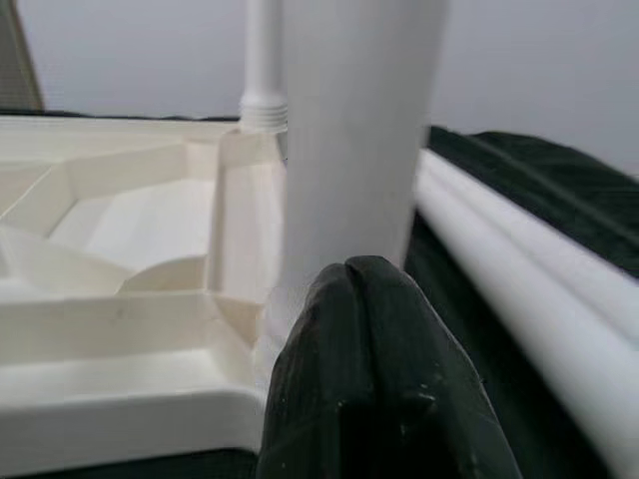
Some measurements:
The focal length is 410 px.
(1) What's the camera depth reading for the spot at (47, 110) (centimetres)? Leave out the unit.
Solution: 55.3
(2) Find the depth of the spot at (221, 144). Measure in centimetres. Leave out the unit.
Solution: 35.5
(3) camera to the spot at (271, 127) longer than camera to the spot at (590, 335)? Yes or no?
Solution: yes
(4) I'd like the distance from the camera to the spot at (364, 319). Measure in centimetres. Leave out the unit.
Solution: 6.5
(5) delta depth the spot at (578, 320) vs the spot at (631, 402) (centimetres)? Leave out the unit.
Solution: 3.3
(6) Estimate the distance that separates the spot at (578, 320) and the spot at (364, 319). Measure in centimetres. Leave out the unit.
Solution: 15.2
